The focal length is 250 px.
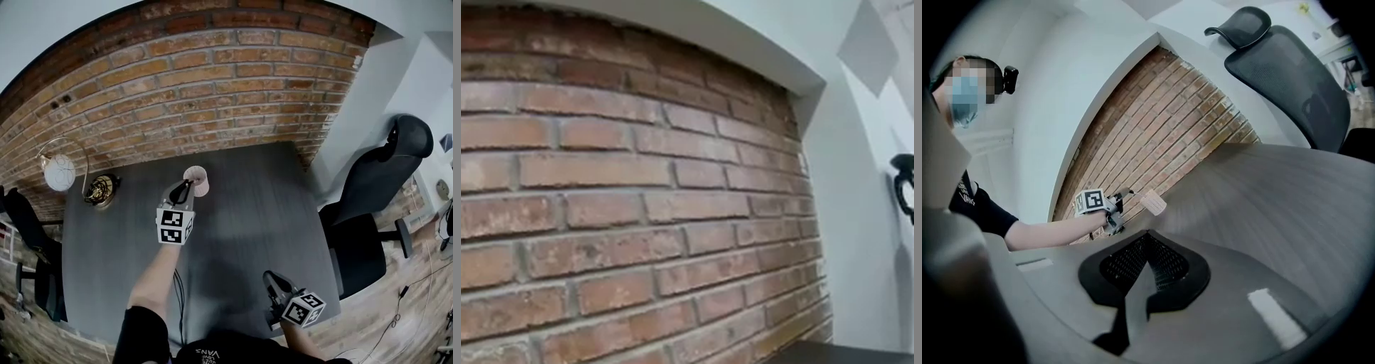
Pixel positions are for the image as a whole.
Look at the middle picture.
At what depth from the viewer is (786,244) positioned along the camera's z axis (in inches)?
21.85

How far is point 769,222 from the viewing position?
1.778ft

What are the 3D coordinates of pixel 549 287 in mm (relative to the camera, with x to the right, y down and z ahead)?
(-172, 121, 262)

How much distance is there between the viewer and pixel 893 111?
52.13 inches

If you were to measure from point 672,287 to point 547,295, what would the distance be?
18.2 centimetres

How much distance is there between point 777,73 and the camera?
0.65m

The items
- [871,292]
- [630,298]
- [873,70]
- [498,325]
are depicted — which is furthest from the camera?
[873,70]

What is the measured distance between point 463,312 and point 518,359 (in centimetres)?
8.7

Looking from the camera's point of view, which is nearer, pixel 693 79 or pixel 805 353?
pixel 805 353

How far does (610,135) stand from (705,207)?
20.1 cm

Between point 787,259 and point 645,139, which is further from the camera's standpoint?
point 787,259

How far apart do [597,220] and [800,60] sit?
61.4 cm

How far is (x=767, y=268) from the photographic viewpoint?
493 millimetres

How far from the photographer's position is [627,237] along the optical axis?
1.132ft

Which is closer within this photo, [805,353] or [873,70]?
[805,353]

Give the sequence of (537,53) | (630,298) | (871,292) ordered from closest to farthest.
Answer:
(630,298) → (537,53) → (871,292)

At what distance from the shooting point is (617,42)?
46.9 centimetres

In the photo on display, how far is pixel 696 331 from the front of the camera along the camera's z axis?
0.35m

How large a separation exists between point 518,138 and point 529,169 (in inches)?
1.95

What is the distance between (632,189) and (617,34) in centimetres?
32.5

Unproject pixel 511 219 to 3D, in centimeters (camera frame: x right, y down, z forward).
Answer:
(-21.7, 3.5, 26.8)

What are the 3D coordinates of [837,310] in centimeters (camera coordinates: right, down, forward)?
(44.0, 34.2, 58.9)

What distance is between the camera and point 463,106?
280 millimetres
